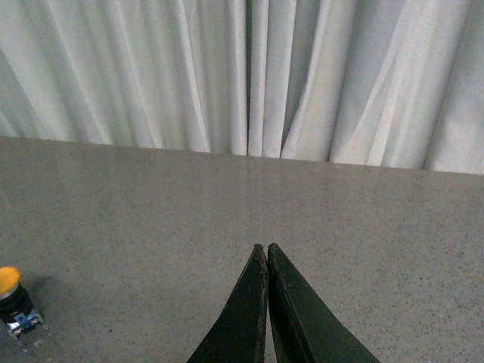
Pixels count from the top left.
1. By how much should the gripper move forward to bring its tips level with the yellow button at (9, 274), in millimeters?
145 millimeters
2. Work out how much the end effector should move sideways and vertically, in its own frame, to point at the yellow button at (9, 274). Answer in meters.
0.250 meters left, then 0.165 meters down
